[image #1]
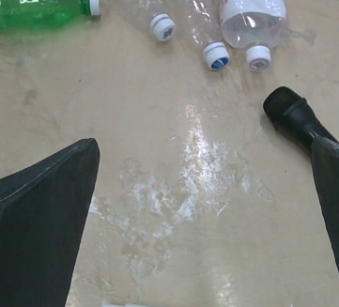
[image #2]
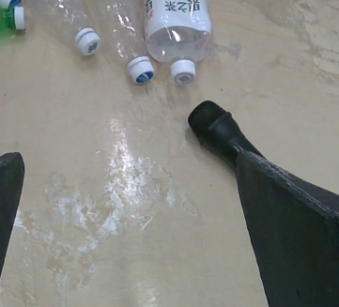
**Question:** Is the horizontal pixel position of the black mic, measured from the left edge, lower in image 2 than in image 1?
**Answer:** Yes

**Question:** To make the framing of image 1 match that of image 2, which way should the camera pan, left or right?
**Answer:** Right

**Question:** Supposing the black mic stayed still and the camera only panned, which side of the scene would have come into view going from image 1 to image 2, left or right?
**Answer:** Right

